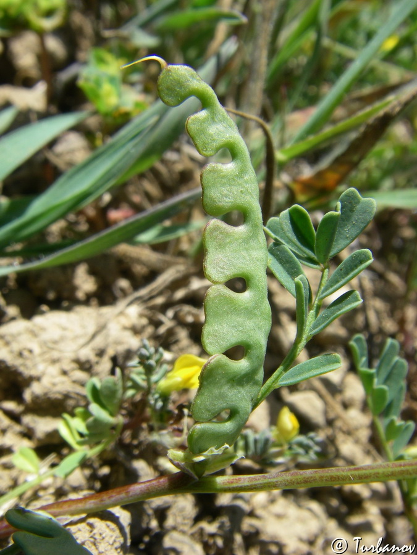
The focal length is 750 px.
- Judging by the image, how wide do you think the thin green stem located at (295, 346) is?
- 1 millimetre.
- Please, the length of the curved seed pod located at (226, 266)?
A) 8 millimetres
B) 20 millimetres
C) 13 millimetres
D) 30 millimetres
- D
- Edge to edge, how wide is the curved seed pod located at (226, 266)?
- 5 millimetres.
